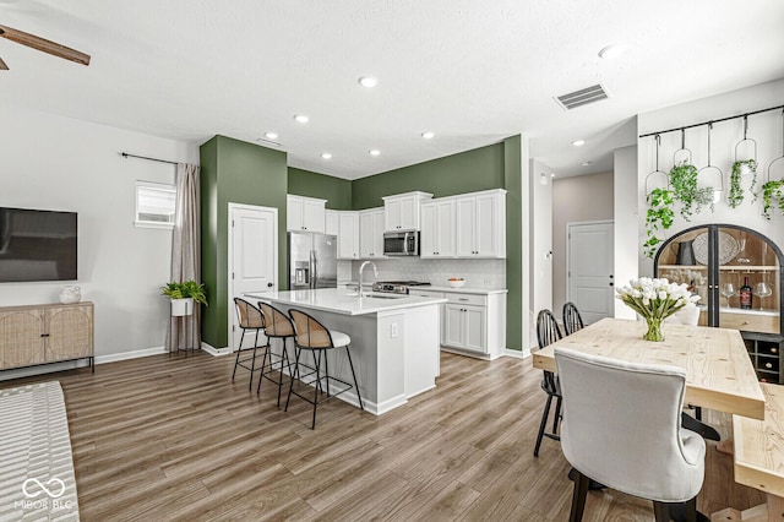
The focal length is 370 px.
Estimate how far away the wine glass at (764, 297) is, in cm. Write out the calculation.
Edges: (763, 280), (763, 310)
Real size: about 28.5 cm
Apparent size = 310 - 280 = 30 px
Distance from the camera = focal length * real size / apparent size = 370 * 28.5 / 30 = 351.5 cm
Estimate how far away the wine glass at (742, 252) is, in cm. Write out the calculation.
Edges: (743, 238), (743, 263)
Real size: about 24.7 cm
Apparent size = 263 - 238 = 25 px
Distance from the camera = focal length * real size / apparent size = 370 * 24.7 / 25 = 365.6 cm
